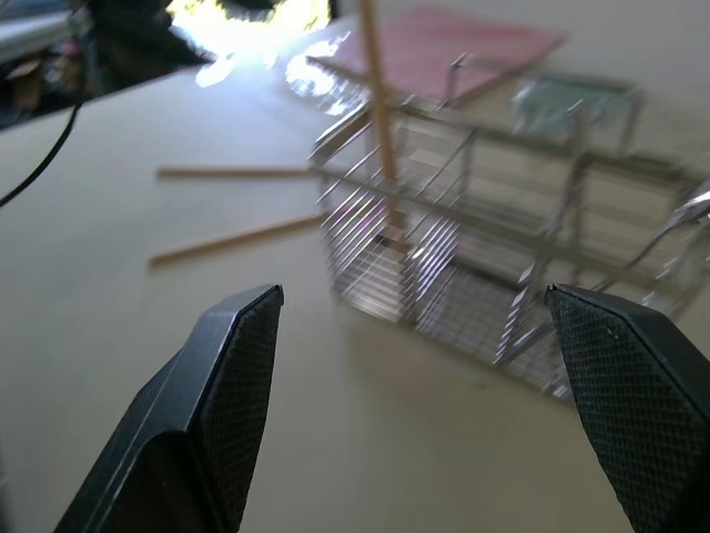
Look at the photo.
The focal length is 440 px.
[request] Which is closer to where the photo was taken from, the surface at x=259, y=314 or the surface at x=690, y=381?
[reply] The surface at x=690, y=381.
[request] Which is closer to where the photo was taken from, the surface at x=647, y=356 or the surface at x=386, y=198?
[reply] The surface at x=647, y=356.
[request] Tell me how far into the scene the surface at x=178, y=355 sits, measured from the camera.
[reply] Approx. 6.8 centimeters.
[request] Distance from the surface at x=178, y=355 to the surface at x=690, y=381?
[reply] Approx. 7.5 centimeters.
